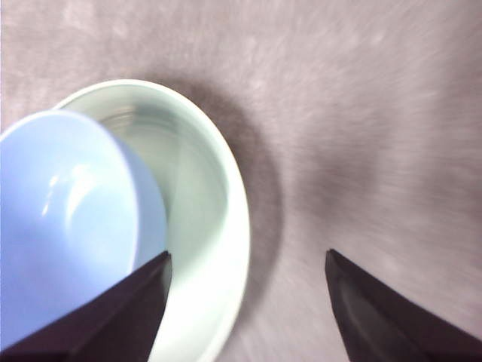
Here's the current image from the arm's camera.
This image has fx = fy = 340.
How far is the plate at pixel 215,219 in front of your fingers, counting only the gripper's forward direction?
=> 74 millimeters
Project the fingertip-to-bowl at pixel 68,227 vector onto the approach axis: how long is it?
=> 101 millimeters
sideways move needed to align with the plate at pixel 215,219?
=> left 20 millimeters
Lateral offset, tool tip to the bowl at pixel 68,227?
=> left 122 millimeters
